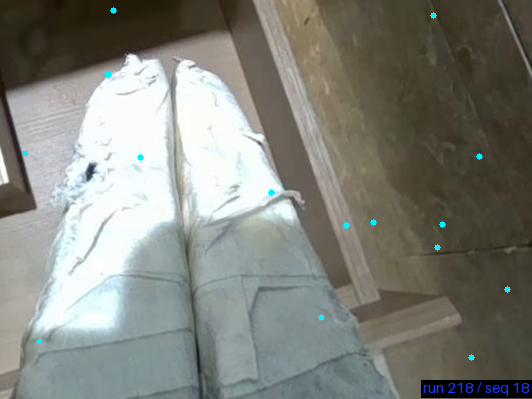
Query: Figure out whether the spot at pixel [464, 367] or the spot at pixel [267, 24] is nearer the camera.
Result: The spot at pixel [267, 24].
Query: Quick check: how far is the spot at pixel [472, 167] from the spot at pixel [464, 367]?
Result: 9.5 inches.
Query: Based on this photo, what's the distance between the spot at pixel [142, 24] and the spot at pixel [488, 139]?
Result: 13.4 inches.
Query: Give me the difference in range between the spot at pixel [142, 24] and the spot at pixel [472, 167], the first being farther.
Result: 3.7 inches.
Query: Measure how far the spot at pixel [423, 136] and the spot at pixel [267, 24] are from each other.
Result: 6.8 inches.
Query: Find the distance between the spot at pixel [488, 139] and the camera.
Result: 22.7 inches.
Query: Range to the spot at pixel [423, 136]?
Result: 26.5 inches.
